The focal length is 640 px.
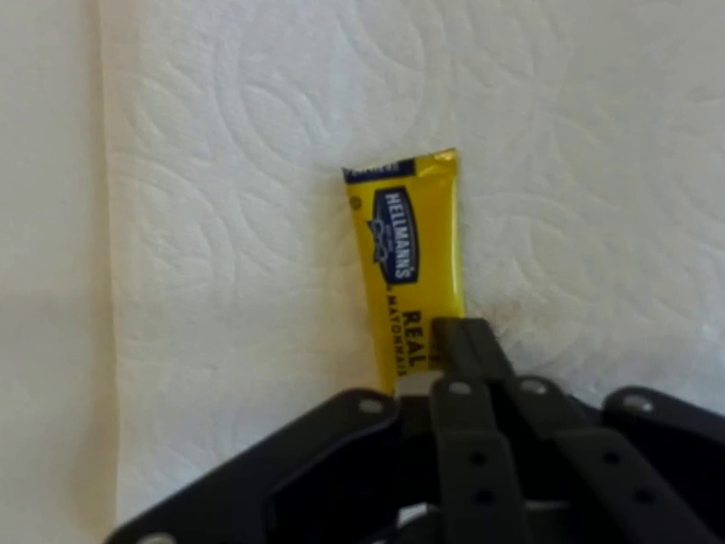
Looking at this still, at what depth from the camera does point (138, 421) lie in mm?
195

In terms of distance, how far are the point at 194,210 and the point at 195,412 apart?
0.064 m

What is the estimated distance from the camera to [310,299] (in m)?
0.178

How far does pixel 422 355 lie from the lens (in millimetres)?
176

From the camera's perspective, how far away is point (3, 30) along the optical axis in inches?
6.16

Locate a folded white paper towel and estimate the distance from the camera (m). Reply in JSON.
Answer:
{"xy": [223, 266], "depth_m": 0.175}

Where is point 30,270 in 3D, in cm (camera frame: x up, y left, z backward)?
(0.0, 9.4, -18.0)

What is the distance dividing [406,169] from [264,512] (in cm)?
9.7

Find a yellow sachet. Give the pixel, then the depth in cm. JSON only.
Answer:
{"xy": [406, 248], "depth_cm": 16.7}

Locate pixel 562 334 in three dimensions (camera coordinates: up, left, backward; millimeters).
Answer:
(-17, -55, -177)

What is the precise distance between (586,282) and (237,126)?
0.325 ft

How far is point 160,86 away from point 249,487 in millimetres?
106

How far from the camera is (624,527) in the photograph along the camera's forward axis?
83 millimetres

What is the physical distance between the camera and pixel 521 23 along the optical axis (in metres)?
0.149

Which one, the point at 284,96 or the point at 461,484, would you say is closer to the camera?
the point at 461,484

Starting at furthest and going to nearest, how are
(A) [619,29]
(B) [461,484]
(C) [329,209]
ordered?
1. (C) [329,209]
2. (A) [619,29]
3. (B) [461,484]

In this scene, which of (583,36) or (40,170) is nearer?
(583,36)

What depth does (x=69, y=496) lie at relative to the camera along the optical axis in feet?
0.688

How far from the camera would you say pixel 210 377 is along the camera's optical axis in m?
0.188
